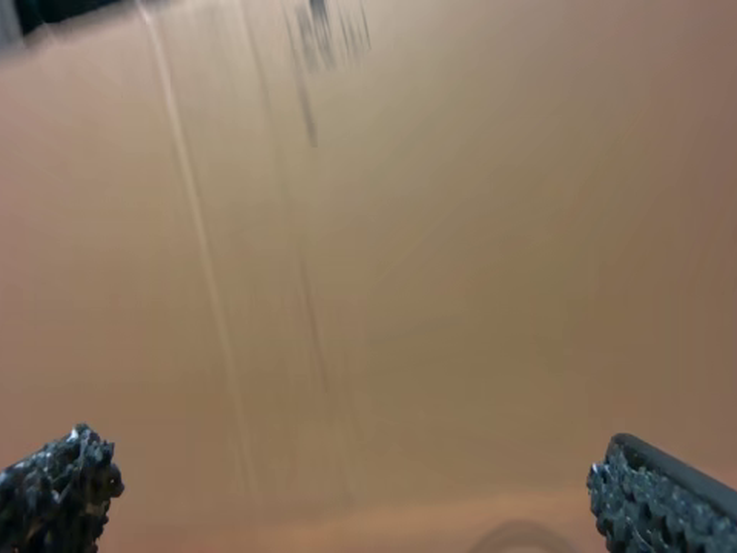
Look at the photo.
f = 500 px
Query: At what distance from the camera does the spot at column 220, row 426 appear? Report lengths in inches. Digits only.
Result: 28.9
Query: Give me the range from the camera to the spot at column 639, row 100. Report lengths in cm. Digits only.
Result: 60.9
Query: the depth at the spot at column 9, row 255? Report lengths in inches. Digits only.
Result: 29.9
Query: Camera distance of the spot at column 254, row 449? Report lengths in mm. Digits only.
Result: 729
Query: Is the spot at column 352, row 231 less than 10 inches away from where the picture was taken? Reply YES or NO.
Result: NO
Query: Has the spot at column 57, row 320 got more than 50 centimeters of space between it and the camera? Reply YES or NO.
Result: YES
